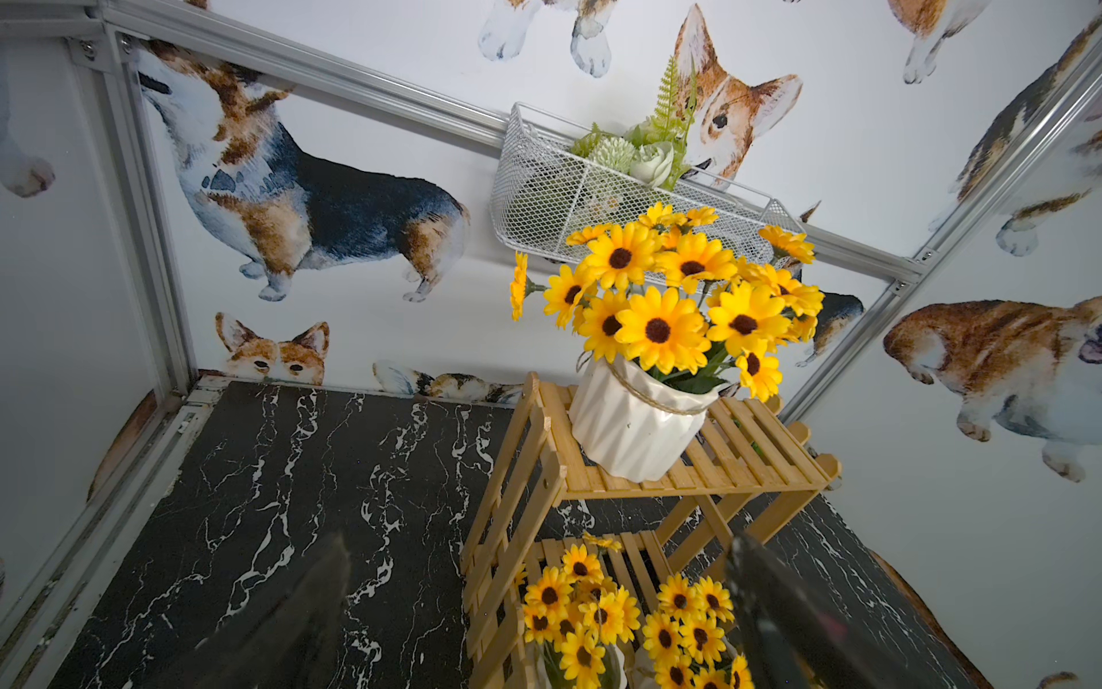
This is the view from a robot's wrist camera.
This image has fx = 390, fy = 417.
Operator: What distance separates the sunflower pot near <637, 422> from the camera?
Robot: 10.1 in
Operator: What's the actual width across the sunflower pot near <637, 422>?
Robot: 3.4 in
